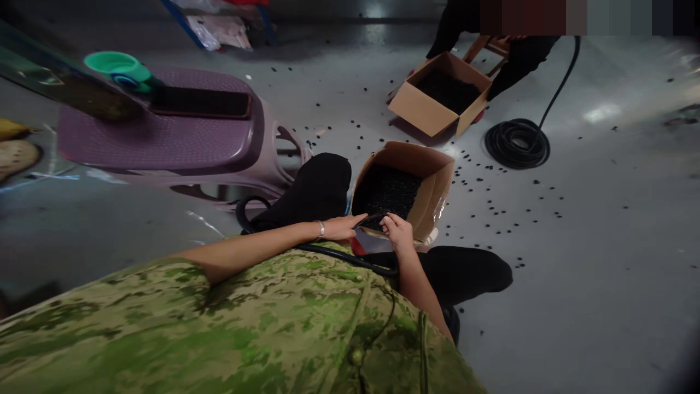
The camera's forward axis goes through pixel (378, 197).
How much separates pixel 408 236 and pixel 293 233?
0.24 meters

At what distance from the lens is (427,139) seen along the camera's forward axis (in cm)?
103.5

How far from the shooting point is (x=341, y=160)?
19.26 inches

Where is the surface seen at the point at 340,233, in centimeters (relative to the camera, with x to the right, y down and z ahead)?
(-7.7, 9.7, 34.9)

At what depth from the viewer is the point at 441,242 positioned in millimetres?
900

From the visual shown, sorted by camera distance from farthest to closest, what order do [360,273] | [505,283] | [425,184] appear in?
[425,184] → [505,283] → [360,273]

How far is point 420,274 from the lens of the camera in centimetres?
36.4

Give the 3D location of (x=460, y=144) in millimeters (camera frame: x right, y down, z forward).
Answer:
(505, -428, 1069)

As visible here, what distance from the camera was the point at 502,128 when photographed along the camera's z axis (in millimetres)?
1077

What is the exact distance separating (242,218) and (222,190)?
0.60 m

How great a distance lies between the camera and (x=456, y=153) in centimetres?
106.3

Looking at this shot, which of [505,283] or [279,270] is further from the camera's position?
[505,283]

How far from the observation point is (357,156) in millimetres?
899

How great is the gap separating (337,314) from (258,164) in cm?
42.5

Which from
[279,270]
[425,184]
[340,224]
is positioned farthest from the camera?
[425,184]

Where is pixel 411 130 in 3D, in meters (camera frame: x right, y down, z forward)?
(0.192, -0.515, 1.011)

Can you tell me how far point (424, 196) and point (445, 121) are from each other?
0.51m

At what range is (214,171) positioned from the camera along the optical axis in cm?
37.2

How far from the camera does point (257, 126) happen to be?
0.39 m

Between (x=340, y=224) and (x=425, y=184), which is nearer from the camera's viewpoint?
(x=340, y=224)

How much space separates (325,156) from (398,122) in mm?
715

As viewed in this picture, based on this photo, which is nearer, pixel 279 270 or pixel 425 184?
pixel 279 270

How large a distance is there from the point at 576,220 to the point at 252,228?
186.9cm
